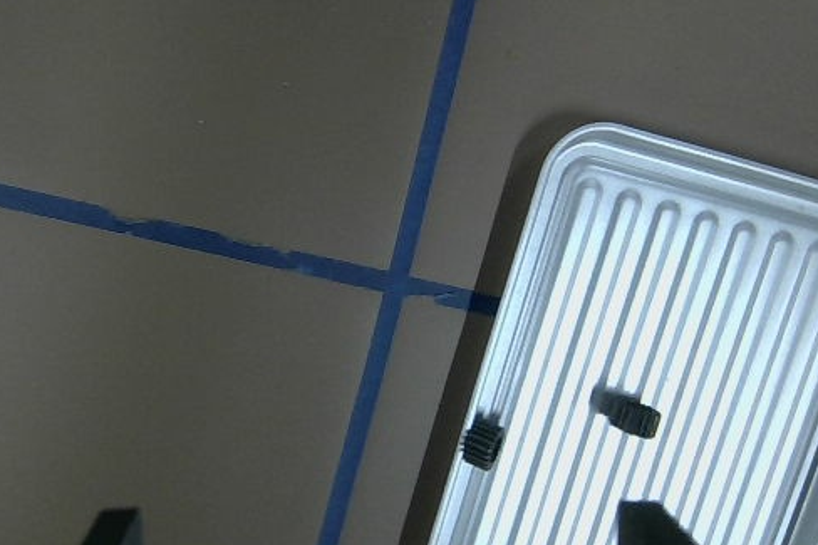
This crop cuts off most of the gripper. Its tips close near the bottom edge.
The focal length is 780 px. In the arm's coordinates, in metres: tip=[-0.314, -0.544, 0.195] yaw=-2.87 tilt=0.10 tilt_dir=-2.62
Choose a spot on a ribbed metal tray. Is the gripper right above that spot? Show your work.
Ribbed metal tray: at (679, 279)
Going straight down, the gripper lands at: (303, 330)
Error right in the picture ≈ 0.178 m
Error up in the picture ≈ 0.018 m
Picture right, in the arm's axes = (cos(yaw), sin(yaw)) = (cos(-2.87), sin(-2.87)) = (-0.963, -0.268)
Picture up, in the arm's axes = (-sin(yaw), cos(yaw)) = (0.268, -0.963)
Move = error right * picture right + error up * picture up = 0.178 * (-0.963, -0.268) + 0.018 * (0.268, -0.963) = (-0.167, -0.065) m
Target = tip + move = (-0.314, -0.544) + (-0.167, -0.065) = (-0.481, -0.609) m
Length of the move = sqrt((-0.167)^2 + (-0.065)^2) = 0.179 m
Lined up (within 0.02 m)? 0.179 >= 0.02, so no
